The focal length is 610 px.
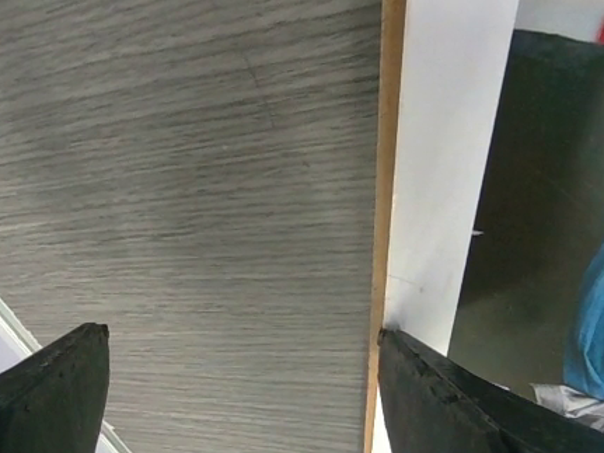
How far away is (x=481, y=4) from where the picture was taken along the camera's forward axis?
9.7 cm

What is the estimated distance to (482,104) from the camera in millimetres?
108

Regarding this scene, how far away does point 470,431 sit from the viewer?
0.088m

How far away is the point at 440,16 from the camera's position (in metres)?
0.100

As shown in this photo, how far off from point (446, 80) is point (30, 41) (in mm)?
85

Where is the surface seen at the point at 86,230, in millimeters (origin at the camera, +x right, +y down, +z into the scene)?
(-59, 1, 161)

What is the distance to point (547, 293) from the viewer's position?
13.1 cm

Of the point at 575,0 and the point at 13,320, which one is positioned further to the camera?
the point at 13,320

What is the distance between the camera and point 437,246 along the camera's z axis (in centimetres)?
13.1

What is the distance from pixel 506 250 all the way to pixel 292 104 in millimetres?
53

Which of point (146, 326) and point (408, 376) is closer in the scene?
point (408, 376)

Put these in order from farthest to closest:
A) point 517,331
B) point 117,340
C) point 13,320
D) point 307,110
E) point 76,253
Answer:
point 13,320 > point 117,340 > point 76,253 > point 517,331 > point 307,110

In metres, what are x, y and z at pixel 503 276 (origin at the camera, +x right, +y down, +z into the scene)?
(0.043, 0.011, 0.132)

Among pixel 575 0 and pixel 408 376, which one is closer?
pixel 575 0

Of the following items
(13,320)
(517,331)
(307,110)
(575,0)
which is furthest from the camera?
(13,320)

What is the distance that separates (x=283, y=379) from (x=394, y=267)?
0.063 meters

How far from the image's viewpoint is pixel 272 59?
114 mm

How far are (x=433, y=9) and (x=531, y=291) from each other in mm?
64

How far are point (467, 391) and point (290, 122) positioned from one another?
0.060m

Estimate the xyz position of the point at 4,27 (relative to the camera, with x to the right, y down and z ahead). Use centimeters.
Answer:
(-6.3, -4.2, 12.5)

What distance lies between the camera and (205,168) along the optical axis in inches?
5.34

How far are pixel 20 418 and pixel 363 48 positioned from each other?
8.3 cm

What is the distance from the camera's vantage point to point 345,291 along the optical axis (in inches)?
5.89
